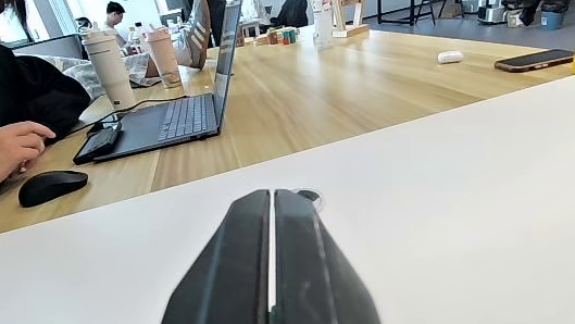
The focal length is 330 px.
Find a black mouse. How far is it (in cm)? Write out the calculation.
Pixel: (52, 187)
Edges: (46, 171), (56, 197)
Apparent span = sqrt((56 - 46)**2 + (197 - 171)**2) = 28 px
Real span ~ 4.4 cm
Depth = focal length * real span / apparent span = 330 * 4.4 / 28 = 51.9 cm
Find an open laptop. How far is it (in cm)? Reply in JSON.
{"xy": [176, 113], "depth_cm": 71.3}
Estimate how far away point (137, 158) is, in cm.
56.3
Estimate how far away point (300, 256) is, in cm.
6.5
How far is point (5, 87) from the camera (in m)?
0.704
